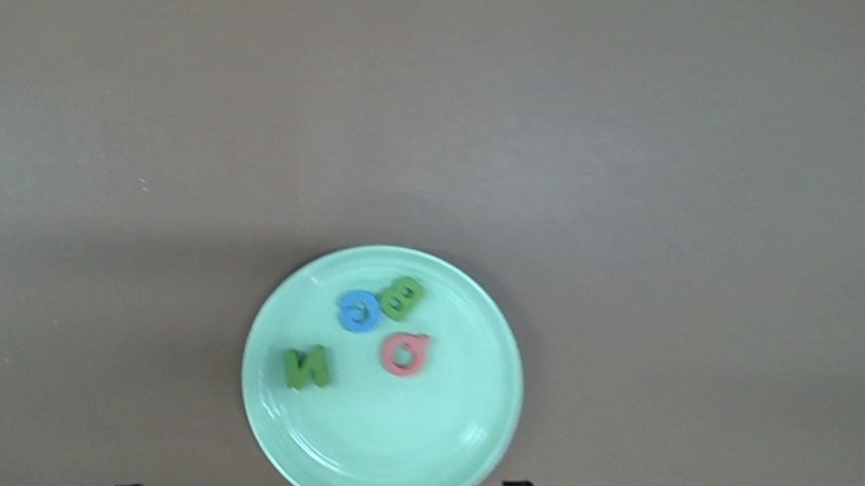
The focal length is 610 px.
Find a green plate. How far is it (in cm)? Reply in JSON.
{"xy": [396, 437], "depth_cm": 45.7}
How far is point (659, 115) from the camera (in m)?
0.428
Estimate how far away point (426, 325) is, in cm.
44.7
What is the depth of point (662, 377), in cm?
44.4
